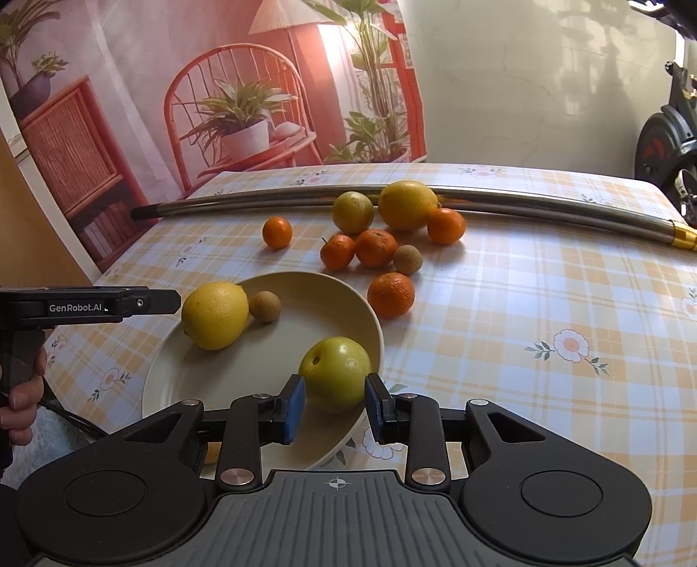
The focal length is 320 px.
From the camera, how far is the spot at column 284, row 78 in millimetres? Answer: The spot at column 284, row 78 is at a depth of 736mm.
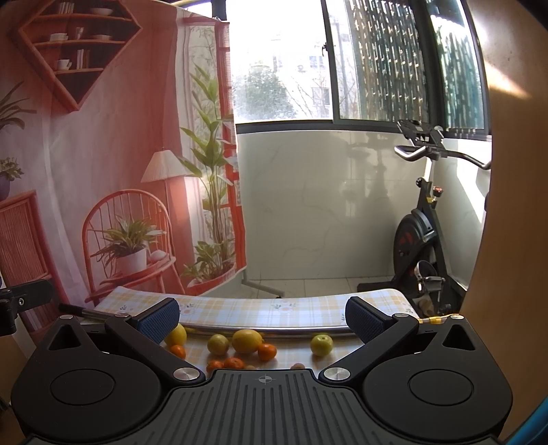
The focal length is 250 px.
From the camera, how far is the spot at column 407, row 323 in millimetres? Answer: The spot at column 407, row 323 is at a depth of 78mm.
